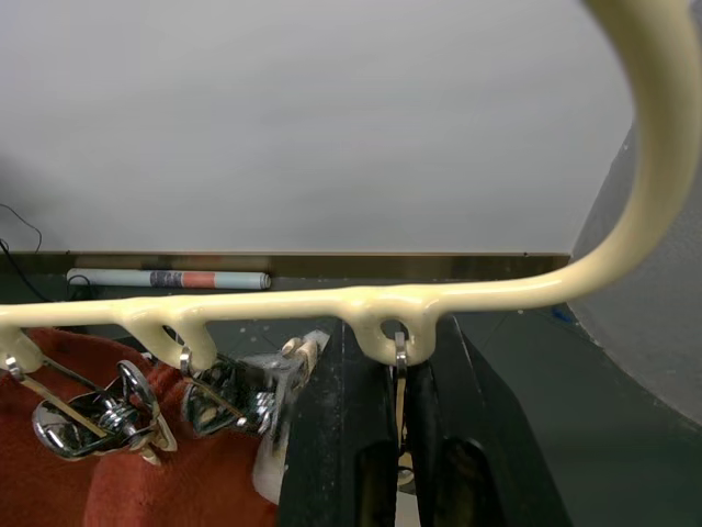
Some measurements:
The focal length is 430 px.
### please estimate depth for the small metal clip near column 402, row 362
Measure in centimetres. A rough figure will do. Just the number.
7

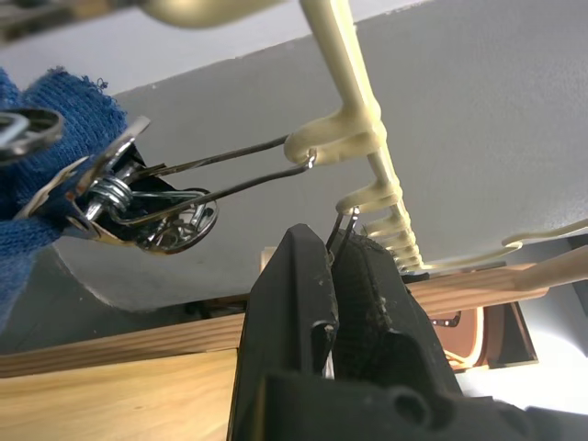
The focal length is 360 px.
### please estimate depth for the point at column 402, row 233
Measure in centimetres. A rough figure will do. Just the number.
18

